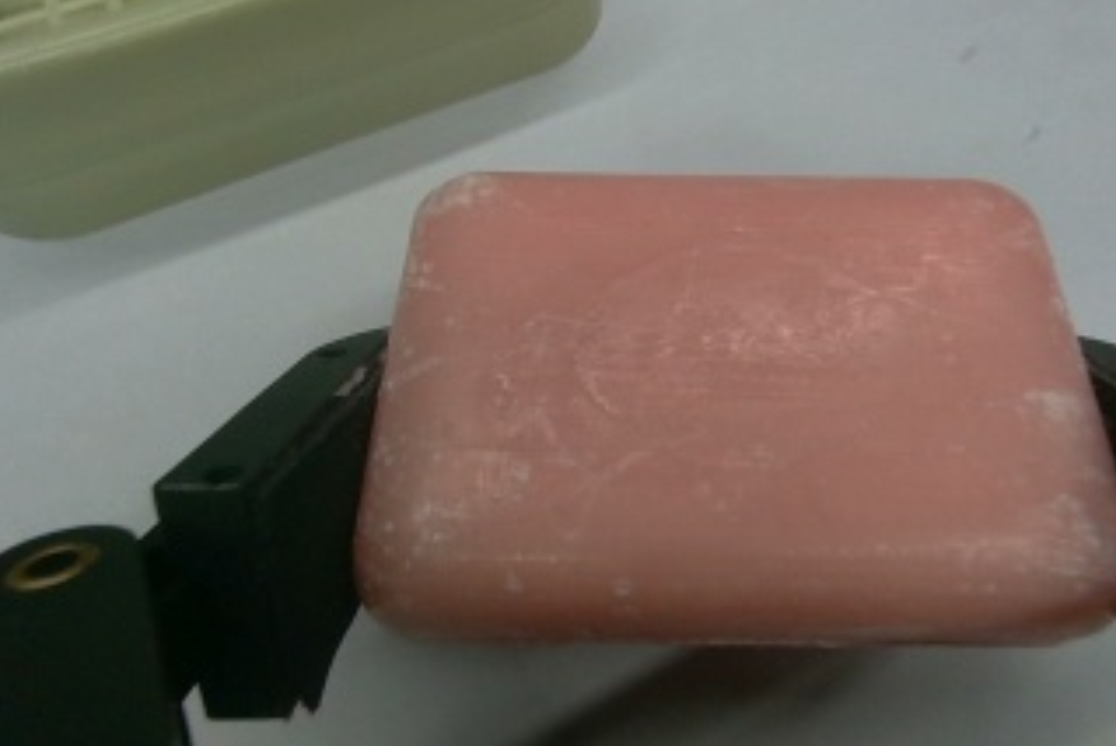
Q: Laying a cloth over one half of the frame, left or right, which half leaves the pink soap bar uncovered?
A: left
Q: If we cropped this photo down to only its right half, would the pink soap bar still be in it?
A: yes
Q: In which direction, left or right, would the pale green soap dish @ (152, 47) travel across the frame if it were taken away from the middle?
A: left
